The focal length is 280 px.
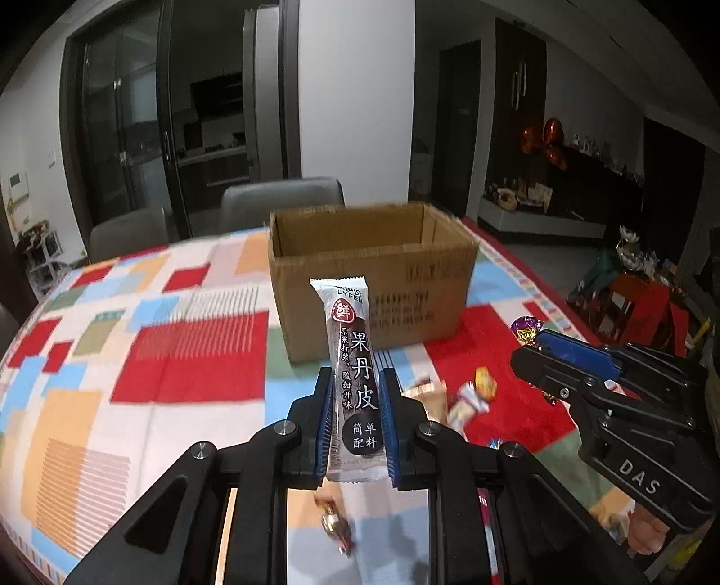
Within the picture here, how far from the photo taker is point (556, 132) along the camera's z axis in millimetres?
1813

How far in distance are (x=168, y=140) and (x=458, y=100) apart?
289.3cm

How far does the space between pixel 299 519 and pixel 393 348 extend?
0.803 ft

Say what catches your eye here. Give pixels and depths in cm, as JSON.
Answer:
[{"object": "long snack bar", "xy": [353, 374], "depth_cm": 11.3}, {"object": "table", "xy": [189, 360], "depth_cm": 34.1}, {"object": "small gold-wrapped candy", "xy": [335, 527], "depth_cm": 18.2}]

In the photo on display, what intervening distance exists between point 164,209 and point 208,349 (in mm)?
600

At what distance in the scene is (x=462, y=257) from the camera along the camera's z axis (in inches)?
11.47

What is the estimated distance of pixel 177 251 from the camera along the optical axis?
626 mm

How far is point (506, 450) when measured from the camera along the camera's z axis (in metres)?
0.06

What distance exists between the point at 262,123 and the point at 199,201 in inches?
88.10

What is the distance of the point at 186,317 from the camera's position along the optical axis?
41.5cm

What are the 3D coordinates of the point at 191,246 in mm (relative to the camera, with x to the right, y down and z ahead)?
(-451, -163, 646)

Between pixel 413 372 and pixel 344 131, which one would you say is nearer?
pixel 413 372

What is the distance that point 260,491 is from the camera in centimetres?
5.4

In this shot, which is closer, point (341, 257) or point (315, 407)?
point (315, 407)

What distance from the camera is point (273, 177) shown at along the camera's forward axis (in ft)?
4.70

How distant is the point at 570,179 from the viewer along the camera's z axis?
211.5 cm

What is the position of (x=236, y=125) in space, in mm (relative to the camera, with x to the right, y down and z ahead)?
(-1552, -2339, 2777)

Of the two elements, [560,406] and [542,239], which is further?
[542,239]
